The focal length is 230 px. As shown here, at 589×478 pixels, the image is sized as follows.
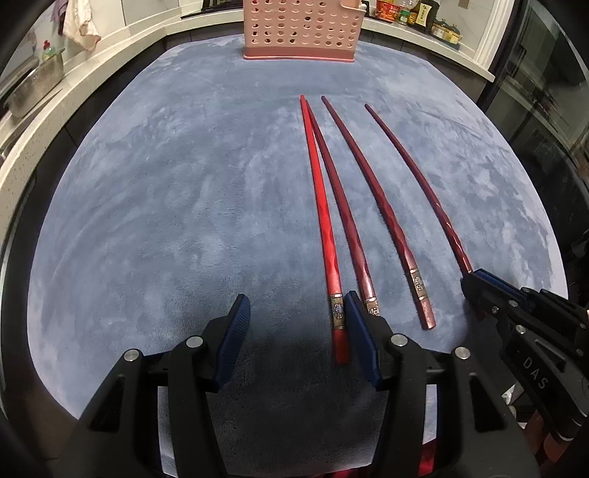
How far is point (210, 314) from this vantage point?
0.380ft

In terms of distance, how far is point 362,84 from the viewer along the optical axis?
245 mm

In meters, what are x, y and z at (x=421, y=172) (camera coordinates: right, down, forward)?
(0.114, -0.059, 0.175)

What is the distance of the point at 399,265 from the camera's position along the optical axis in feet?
0.44

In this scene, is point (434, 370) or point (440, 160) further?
point (440, 160)

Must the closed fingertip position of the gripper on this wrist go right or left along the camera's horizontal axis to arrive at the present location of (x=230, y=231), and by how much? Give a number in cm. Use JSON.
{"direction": "left", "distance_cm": 4.0}

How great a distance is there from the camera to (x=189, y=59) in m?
0.28

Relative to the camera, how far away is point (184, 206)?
0.473 ft

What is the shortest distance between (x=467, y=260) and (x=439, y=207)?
0.05 meters

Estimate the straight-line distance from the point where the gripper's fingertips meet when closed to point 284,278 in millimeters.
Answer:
14

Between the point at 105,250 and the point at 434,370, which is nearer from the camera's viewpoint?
the point at 434,370

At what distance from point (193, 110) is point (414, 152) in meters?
0.23

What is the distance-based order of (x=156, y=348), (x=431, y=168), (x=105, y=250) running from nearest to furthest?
(x=156, y=348) < (x=105, y=250) < (x=431, y=168)

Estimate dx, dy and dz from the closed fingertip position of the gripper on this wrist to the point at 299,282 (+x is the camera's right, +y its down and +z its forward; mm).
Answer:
(2, -10, -3)

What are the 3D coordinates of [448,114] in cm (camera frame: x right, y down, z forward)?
(23.0, -18.6, 24.3)

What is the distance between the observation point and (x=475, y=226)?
0.15 meters

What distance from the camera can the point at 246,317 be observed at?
0.11 meters

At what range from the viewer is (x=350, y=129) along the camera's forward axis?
192mm

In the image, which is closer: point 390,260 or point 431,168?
point 390,260

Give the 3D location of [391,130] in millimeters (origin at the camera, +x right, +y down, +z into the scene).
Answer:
(99, -112, 199)

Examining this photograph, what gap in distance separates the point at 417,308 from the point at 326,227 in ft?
0.26

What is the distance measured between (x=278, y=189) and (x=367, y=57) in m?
0.38

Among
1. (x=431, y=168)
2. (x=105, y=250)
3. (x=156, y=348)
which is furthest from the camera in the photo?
(x=431, y=168)

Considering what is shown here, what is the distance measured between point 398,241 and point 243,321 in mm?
108

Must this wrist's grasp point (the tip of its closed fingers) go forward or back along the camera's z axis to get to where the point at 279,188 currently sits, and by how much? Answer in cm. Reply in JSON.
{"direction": "forward", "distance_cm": 2.4}

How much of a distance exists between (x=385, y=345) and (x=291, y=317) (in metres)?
0.06

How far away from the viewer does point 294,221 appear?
0.474ft
